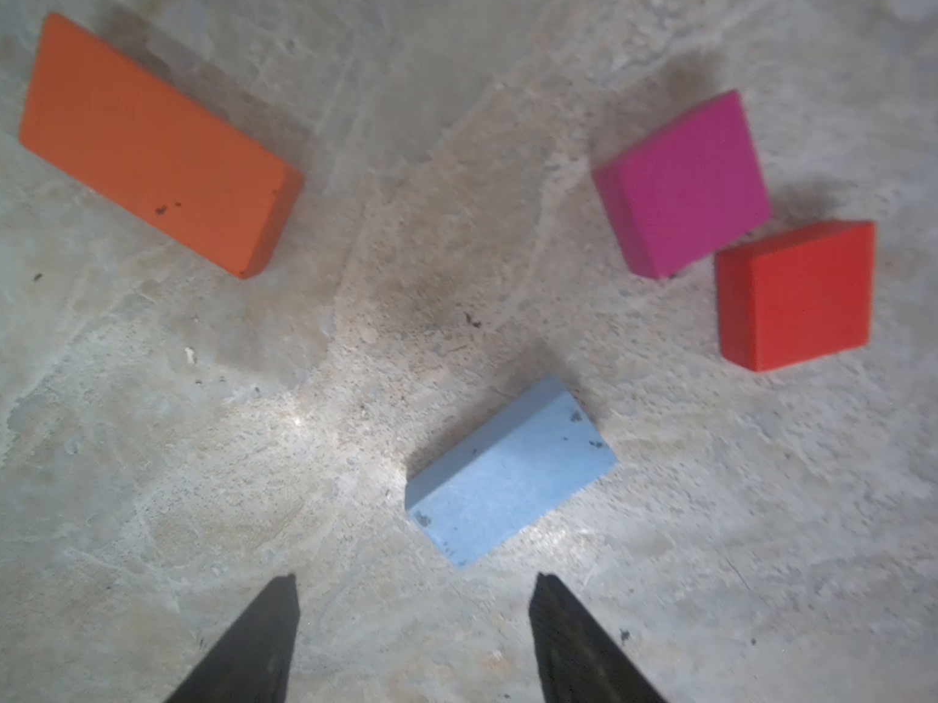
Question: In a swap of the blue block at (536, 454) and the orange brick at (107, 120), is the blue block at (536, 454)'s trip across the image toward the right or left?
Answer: left

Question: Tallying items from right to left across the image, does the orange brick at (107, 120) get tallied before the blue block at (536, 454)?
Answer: no

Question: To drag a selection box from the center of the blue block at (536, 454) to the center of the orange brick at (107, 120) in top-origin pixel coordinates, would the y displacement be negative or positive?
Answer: negative

